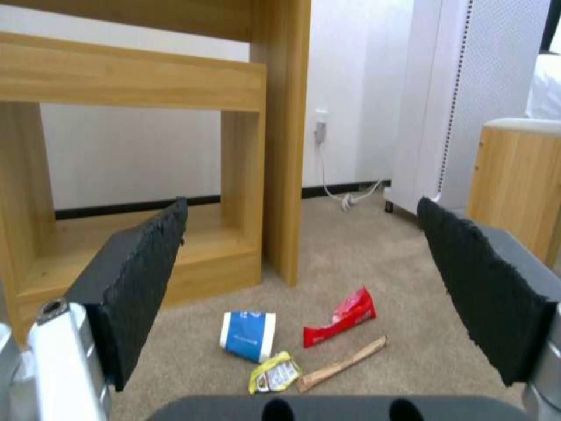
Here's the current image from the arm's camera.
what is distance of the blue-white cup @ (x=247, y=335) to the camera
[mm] ~643 millimeters
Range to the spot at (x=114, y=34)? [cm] ~111.9 centimeters
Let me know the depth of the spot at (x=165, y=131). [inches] ~49.5 inches
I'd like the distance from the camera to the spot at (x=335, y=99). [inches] ~63.3 inches
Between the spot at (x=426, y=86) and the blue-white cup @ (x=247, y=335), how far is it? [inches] ~44.6 inches
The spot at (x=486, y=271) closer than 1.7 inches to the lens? no
